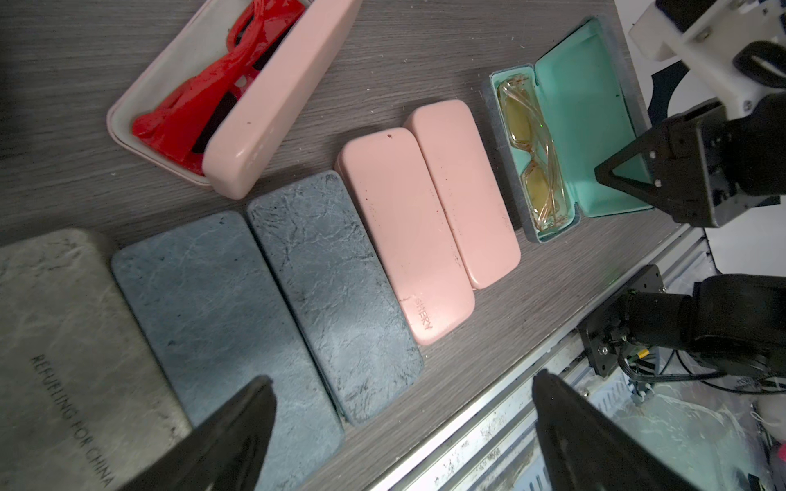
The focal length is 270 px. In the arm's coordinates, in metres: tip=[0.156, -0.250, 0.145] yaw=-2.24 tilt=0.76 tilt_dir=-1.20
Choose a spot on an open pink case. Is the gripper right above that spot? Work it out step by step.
Open pink case: at (276, 97)
Going straight down, the gripper lands at: (334, 341)
Offset right in the picture ≈ -0.046 m
Offset up in the picture ≈ 0.121 m
Picture right, in the arm's axes = (cos(yaw), sin(yaw)) = (cos(-2.24), sin(-2.24)) = (-0.620, -0.784)
Picture up, in the arm's axes = (-sin(yaw), cos(yaw)) = (0.784, -0.620)
Move = offset right * picture right + offset up * picture up = -0.046 * (-0.620, -0.784) + 0.121 * (0.784, -0.620) = (0.123, -0.039) m
New position = tip + move = (0.156, -0.250) + (0.123, -0.039) = (0.279, -0.289) m
Length of the move = sqrt(0.123^2 + (-0.039)^2) = 0.129 m
Lined up (within 0.02 m)? 0.129 >= 0.02, so no
